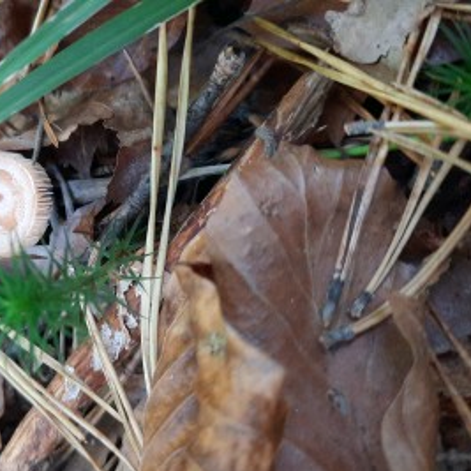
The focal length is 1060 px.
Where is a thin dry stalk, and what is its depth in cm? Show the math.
Location: (154, 198)
Opposite edges: (147, 388), (164, 25)
Size in the image = √((164 − 147)² + (388 − 25)²) = 363 px
Physical size ≈ 5.9 cm
Depth = focal length × physical size / size in the image = 1060 × 5.9 / 363 = 17.2 cm
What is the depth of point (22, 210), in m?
0.184
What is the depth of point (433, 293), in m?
0.161
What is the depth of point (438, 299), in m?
0.161
